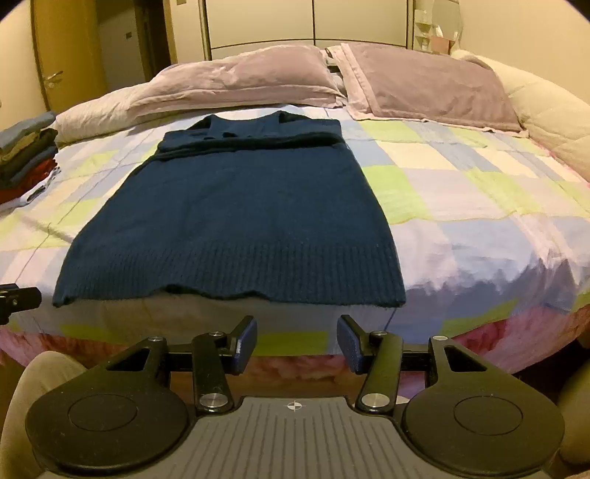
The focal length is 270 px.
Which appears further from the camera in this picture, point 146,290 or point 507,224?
point 507,224

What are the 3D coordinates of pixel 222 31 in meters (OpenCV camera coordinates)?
(-0.600, -1.843, 1.636)

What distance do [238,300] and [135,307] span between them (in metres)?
0.132

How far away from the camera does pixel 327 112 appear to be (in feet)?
2.464

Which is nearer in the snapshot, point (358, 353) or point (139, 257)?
point (358, 353)

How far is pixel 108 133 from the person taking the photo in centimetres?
85.3

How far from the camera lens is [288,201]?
1.265 ft

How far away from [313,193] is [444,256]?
0.679 ft

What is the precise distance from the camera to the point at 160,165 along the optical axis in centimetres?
52.5

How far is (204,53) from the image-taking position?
5.698 feet

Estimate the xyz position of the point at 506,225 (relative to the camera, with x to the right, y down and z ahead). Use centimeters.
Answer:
(33.5, -5.1, 34.2)

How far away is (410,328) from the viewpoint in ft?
0.976

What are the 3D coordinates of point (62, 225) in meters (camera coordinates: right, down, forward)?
(-0.472, -0.064, 0.408)

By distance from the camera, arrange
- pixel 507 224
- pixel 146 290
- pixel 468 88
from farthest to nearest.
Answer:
pixel 468 88 > pixel 507 224 > pixel 146 290

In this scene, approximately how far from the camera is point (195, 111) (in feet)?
2.790

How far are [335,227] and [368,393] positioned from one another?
29.1cm

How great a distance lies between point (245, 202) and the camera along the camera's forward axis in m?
0.389

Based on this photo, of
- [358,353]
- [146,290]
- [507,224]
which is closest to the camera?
[358,353]

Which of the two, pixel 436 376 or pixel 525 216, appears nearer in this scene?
pixel 436 376

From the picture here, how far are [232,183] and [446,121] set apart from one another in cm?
73.0

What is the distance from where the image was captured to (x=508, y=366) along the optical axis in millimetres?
384

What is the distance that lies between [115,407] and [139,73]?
119.40 inches

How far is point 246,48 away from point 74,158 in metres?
1.767
